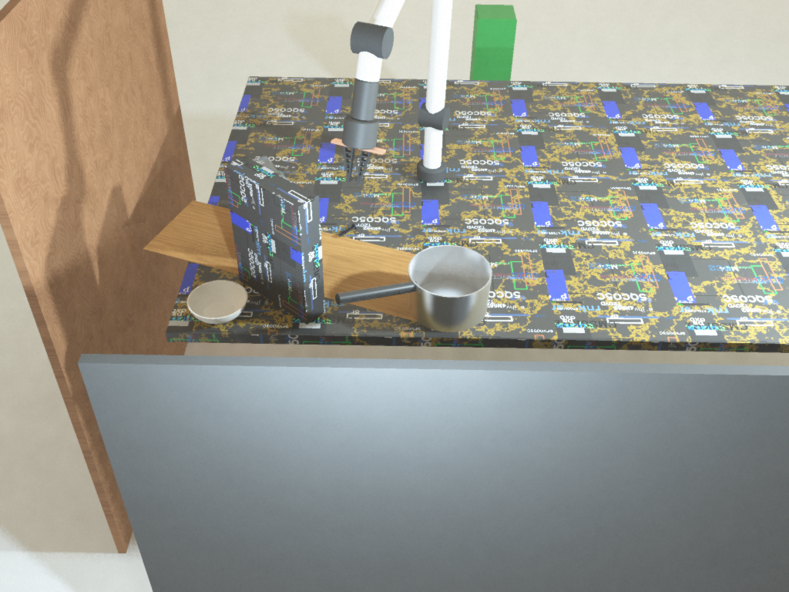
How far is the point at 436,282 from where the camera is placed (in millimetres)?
1802

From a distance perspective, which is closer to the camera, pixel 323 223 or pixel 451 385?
pixel 451 385

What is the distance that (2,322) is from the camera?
9.356 ft

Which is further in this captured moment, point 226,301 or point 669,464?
point 226,301

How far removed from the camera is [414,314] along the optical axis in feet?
5.608

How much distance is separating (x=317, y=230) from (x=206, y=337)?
1.077 feet

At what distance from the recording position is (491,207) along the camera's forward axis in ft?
6.663

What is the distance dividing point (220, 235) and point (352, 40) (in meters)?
0.621

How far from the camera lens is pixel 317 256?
1621 millimetres

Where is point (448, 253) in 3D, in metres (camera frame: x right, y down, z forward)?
(0.113, -0.089, 1.765)

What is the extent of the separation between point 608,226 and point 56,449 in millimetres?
1679

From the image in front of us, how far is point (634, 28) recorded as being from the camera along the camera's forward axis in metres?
4.833

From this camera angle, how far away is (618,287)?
180.5 centimetres

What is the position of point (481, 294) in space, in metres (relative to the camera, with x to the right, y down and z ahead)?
(0.172, -0.002, 1.653)

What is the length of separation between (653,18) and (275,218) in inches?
160.71

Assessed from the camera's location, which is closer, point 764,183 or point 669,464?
point 669,464

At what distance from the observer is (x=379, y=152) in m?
1.590
